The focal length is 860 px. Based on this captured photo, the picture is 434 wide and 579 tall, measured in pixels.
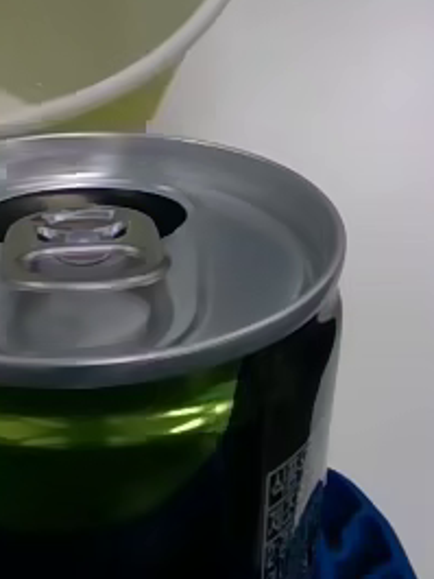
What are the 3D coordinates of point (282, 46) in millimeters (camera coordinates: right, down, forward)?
(41, -153, 537)

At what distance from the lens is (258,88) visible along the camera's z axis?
0.52 m

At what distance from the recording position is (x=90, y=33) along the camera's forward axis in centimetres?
39.7

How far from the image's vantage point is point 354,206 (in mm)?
502

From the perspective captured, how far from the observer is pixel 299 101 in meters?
0.52

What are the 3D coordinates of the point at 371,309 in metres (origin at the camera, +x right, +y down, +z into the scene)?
(0.082, 0.009, 0.478)

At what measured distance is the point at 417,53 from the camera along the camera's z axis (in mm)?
560

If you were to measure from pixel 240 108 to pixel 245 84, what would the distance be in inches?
0.71

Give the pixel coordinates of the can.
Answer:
[90,429]

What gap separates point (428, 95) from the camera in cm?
54.8

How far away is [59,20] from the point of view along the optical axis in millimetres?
404

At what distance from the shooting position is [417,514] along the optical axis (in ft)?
1.45

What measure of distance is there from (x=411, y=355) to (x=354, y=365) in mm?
33
